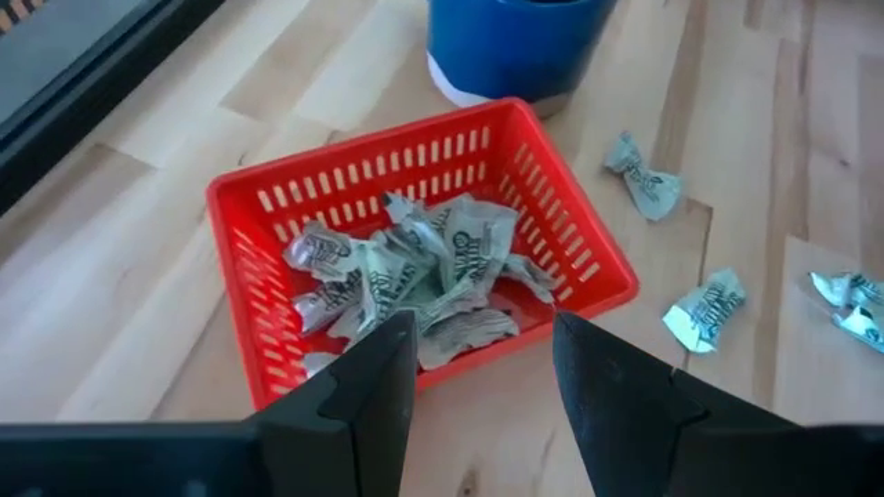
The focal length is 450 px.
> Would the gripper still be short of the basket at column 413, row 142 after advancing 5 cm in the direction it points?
Yes
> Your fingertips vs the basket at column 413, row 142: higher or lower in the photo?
Lower
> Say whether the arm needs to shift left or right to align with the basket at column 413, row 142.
Left
